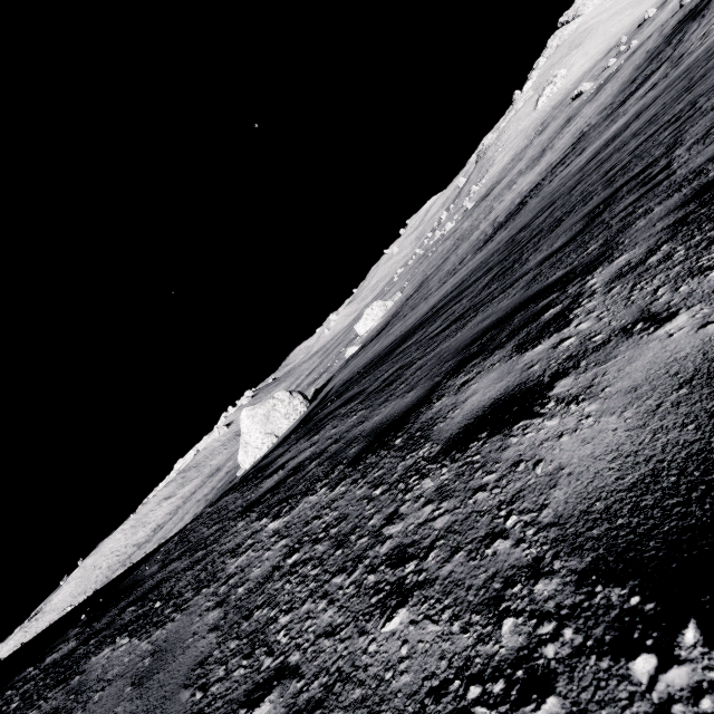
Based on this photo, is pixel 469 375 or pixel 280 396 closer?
pixel 469 375

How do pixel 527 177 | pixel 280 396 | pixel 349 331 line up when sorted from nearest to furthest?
pixel 280 396
pixel 527 177
pixel 349 331

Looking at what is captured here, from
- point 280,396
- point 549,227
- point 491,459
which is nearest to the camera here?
point 491,459

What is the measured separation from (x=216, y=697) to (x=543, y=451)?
1579mm

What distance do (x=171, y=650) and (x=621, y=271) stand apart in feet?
11.5

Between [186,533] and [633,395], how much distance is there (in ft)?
20.2

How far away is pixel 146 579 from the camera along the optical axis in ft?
13.7

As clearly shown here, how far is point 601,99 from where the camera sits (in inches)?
1421

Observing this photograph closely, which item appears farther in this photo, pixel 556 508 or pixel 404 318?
pixel 404 318

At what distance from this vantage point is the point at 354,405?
563 centimetres

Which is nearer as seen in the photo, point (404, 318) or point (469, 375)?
point (469, 375)

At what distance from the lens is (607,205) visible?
5336mm

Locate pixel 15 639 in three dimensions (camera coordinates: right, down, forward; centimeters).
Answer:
(-6489, 5367, 6775)

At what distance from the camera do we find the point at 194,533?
5047mm

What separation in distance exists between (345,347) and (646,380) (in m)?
56.4

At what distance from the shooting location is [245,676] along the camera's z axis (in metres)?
1.40

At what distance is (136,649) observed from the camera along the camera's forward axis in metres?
2.37

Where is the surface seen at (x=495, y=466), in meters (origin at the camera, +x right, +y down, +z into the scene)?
(0.56, 0.44, 1.44)

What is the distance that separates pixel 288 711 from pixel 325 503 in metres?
1.32

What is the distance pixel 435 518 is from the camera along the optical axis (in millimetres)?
1432

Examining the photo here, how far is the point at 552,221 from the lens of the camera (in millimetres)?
8656

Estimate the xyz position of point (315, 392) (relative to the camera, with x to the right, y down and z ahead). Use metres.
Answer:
(-4.29, 3.60, 36.59)

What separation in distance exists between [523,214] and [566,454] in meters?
20.1
